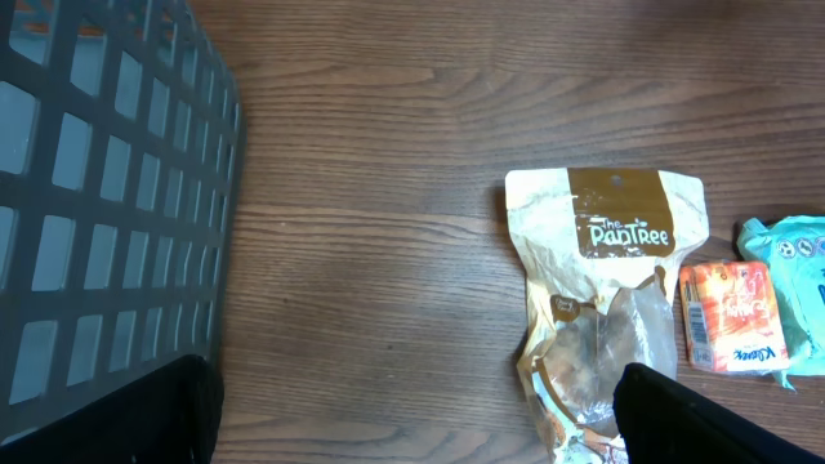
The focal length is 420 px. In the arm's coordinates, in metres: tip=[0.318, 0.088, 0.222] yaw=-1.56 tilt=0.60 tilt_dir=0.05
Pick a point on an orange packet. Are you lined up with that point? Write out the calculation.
Orange packet: pixel (728, 298)
Spot straight below the gripper: (421, 320)
Error right in the picture ≈ 0.217 m
Error up in the picture ≈ 0.018 m
Picture right, in the arm's axes = (cos(yaw), sin(yaw)) = (cos(-1.56), sin(-1.56)) = (0.011, -1.000)
Picture up, in the arm's axes = (-sin(yaw), cos(yaw)) = (1.000, 0.011)
Move = error right × picture right + error up × picture up = 0.217 × (0.011, -1.000) + 0.018 × (1.000, 0.011) = (0.020, -0.217) m
New position = tip + move = (0.318, 0.088) + (0.020, -0.217) = (0.338, -0.129) m
Length of the move = √(0.020² + (-0.217)²) = 0.218 m
Lined up (within 0.02 m)? 0.218 ≥ 0.02, so no
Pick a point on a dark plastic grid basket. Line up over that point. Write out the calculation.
Dark plastic grid basket: pixel (124, 123)
Spot straight below the gripper: (421, 320)
Error right in the picture ≈ -0.124 m
Error up in the picture ≈ 0.089 m
Picture right, in the arm's axes = (cos(yaw), sin(yaw)) = (cos(-1.56), sin(-1.56)) = (0.011, -1.000)
Picture up, in the arm's axes = (-sin(yaw), cos(yaw)) = (1.000, 0.011)
Move = error right × picture right + error up × picture up = -0.124 × (0.011, -1.000) + 0.089 × (1.000, 0.011) = (0.088, 0.125) m
New position = tip + move = (0.318, 0.088) + (0.088, 0.125) = (0.406, 0.213) m
Length of the move = √(0.088² + 0.125²) = 0.153 m
Lined up before moving (within 0.02 m)? 0.153 ≥ 0.02, so no
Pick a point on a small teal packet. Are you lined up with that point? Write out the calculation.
Small teal packet: pixel (786, 245)
Spot straight below the gripper: (421, 320)
Error right in the picture ≈ 0.264 m
Error up in the picture ≈ 0.055 m
Picture right, in the arm's axes = (cos(yaw), sin(yaw)) = (cos(-1.56), sin(-1.56)) = (0.011, -1.000)
Picture up, in the arm's axes = (-sin(yaw), cos(yaw)) = (1.000, 0.011)
Move = error right × picture right + error up × picture up = 0.264 × (0.011, -1.000) + 0.055 × (1.000, 0.011) = (0.058, -0.263) m
New position = tip + move = (0.318, 0.088) + (0.058, -0.263) = (0.376, -0.175) m
Length of the move = √(0.058² + (-0.263)²) = 0.269 m
Lined up (within 0.02 m)? 0.269 ≥ 0.02, so no
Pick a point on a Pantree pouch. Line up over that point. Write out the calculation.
Pantree pouch: pixel (609, 224)
Spot straight below the gripper: (421, 320)
Error right in the picture ≈ 0.127 m
Error up in the picture ≈ 0.066 m
Picture right, in the arm's axes = (cos(yaw), sin(yaw)) = (cos(-1.56), sin(-1.56)) = (0.011, -1.000)
Picture up, in the arm's axes = (-sin(yaw), cos(yaw)) = (1.000, 0.011)
Move = error right × picture right + error up × picture up = 0.127 × (0.011, -1.000) + 0.066 × (1.000, 0.011) = (0.067, -0.126) m
New position = tip + move = (0.318, 0.088) + (0.067, -0.126) = (0.385, -0.038) m
Length of the move = √(0.067² + (-0.126)²) = 0.143 m
Lined up before moving (within 0.02 m)? 0.143 ≥ 0.02, so no
